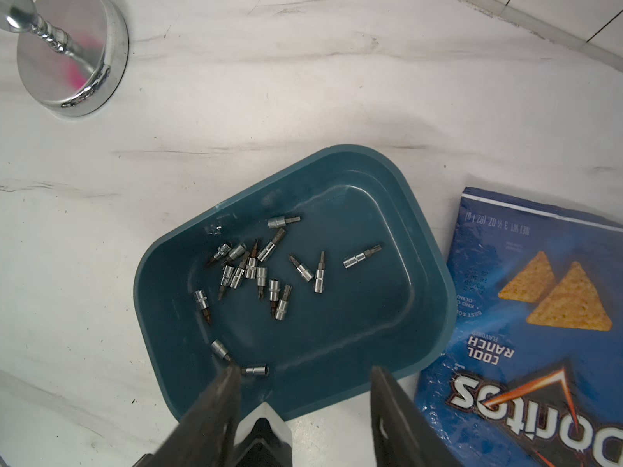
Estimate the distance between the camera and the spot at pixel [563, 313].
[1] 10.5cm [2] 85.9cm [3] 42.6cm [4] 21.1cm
[4] 21.1cm
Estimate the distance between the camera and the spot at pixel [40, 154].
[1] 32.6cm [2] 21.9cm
[1] 32.6cm
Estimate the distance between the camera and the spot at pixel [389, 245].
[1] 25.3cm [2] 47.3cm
[1] 25.3cm
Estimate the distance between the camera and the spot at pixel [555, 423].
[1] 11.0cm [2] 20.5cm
[2] 20.5cm
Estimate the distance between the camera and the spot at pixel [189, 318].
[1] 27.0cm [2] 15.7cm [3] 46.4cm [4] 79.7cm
[1] 27.0cm
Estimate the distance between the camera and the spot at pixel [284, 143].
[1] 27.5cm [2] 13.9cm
[1] 27.5cm
